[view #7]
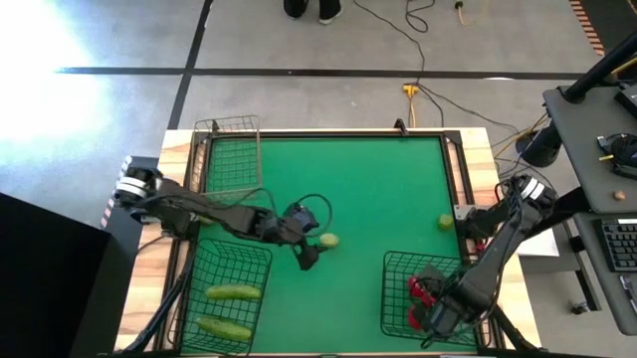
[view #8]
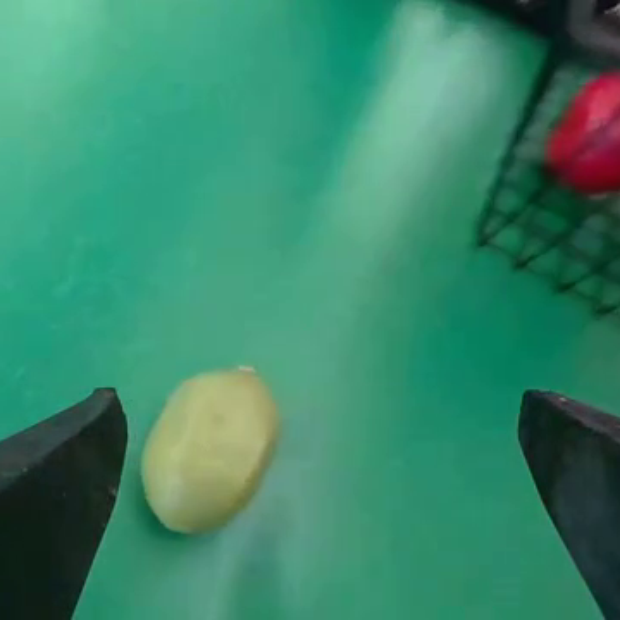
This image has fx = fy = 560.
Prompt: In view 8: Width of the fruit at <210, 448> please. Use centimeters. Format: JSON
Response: {"value_cm": 4.0}

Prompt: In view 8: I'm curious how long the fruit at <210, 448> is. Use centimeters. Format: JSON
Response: {"value_cm": 6.0}

